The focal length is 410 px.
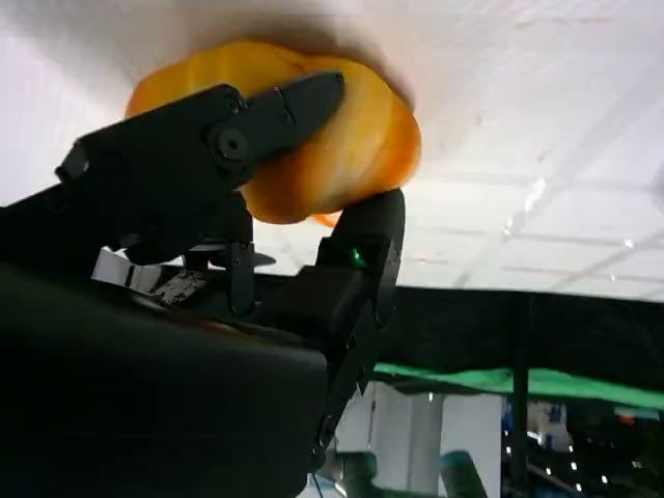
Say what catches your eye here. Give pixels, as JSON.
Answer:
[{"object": "bread", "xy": [348, 140]}]

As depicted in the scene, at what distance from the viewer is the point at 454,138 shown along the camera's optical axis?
0.172 m

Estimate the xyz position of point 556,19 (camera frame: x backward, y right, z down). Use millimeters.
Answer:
(-112, 62, -65)

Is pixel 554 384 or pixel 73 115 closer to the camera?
pixel 73 115

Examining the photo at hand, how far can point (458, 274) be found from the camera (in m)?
0.386

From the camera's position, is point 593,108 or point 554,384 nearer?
point 593,108

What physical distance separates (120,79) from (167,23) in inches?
1.69

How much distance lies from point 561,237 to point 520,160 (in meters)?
0.109

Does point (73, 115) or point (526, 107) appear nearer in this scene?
point (526, 107)

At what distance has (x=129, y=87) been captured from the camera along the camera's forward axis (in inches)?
6.43

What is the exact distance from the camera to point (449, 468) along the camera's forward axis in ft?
3.781

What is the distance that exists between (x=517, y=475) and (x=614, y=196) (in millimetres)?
584

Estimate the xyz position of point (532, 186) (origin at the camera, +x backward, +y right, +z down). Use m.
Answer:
(-0.201, 0.100, -0.033)

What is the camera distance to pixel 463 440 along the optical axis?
141.2 centimetres

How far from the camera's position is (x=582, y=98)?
139 millimetres

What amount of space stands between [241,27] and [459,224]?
18.7 centimetres

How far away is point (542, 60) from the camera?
0.126 m

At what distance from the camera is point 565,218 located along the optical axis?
9.17 inches
